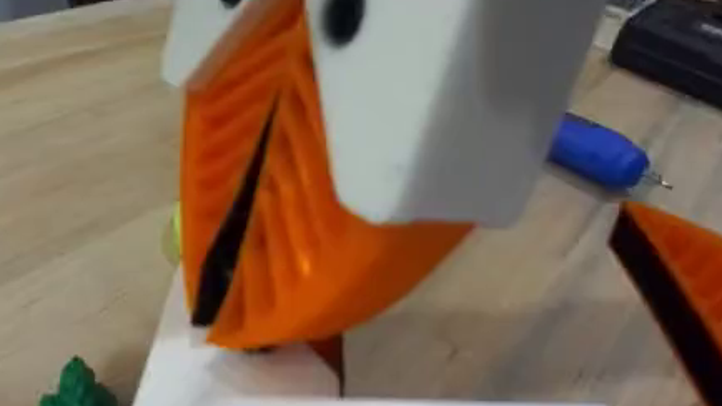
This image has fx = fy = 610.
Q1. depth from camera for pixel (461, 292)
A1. 39.7 centimetres

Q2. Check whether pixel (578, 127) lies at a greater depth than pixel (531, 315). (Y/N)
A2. Y

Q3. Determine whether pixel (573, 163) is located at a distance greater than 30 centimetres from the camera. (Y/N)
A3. Y

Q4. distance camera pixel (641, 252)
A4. 14.3 centimetres

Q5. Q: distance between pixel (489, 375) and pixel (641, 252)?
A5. 22.5 centimetres

